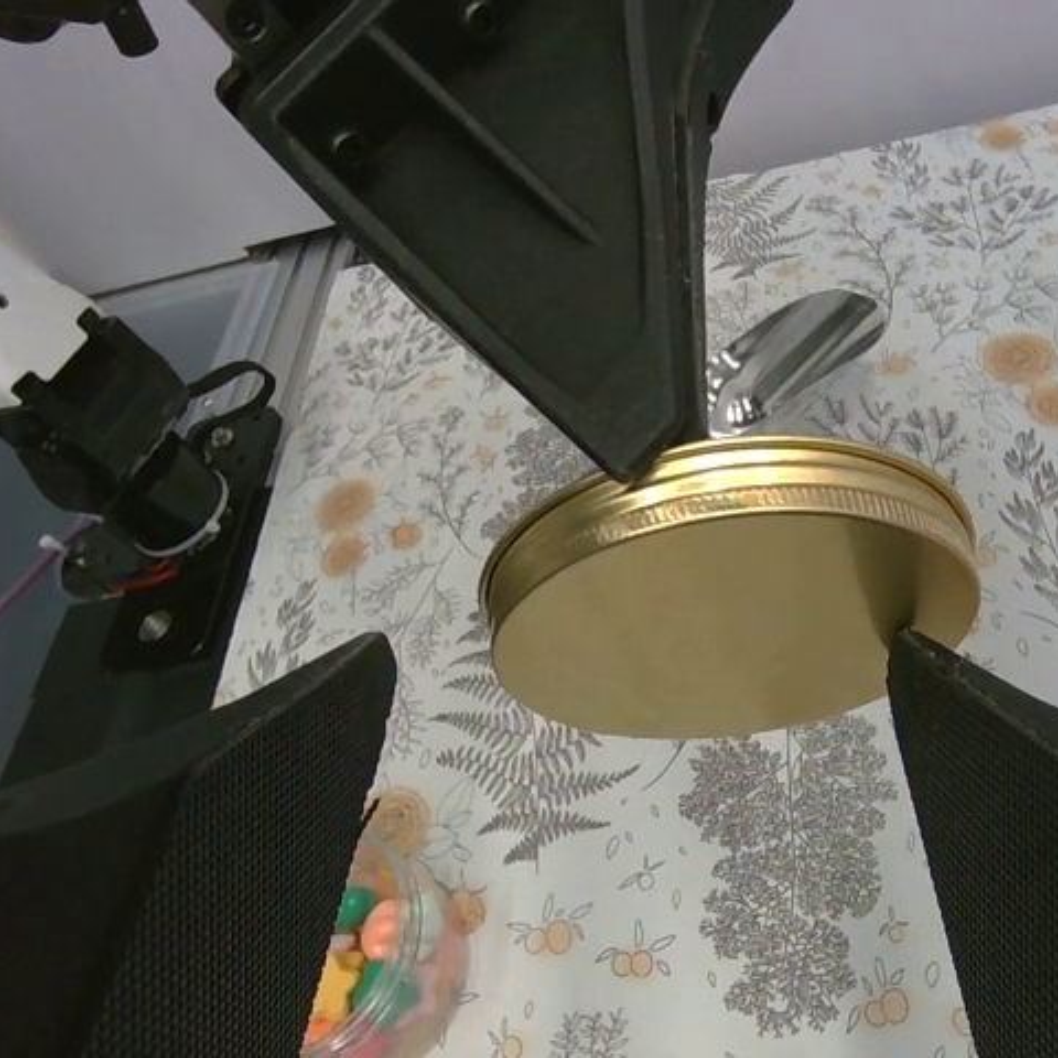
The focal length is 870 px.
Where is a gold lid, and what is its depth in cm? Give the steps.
Position in the image: (726, 594)
Edge pixels: (490, 626), (973, 546)
Apparent size = sqrt((973 - 490)**2 + (626 - 546)**2) = 490 px
Real size ~ 7.2 cm
Depth = focal length * real size / apparent size = 870 * 7.2 / 490 = 12.8 cm
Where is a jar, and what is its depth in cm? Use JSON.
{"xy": [397, 1019], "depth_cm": 30.9}
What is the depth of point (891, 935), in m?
0.325
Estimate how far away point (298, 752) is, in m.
0.108
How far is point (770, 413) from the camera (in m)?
0.451
